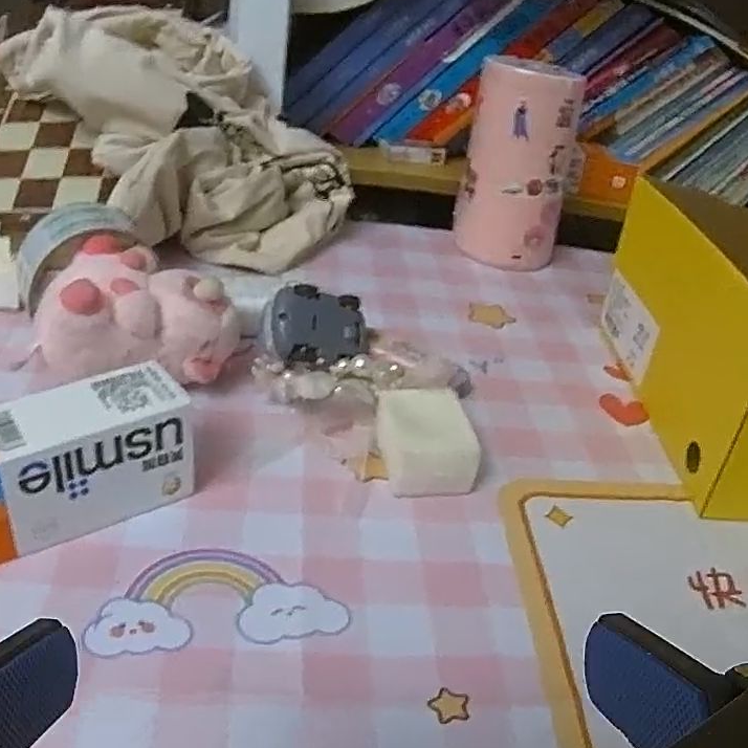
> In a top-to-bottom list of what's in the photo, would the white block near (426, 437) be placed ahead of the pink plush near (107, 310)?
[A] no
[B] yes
A
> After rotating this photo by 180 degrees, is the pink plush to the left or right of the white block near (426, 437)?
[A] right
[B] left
A
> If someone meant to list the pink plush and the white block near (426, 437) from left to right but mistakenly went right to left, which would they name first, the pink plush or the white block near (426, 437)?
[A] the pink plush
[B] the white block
B
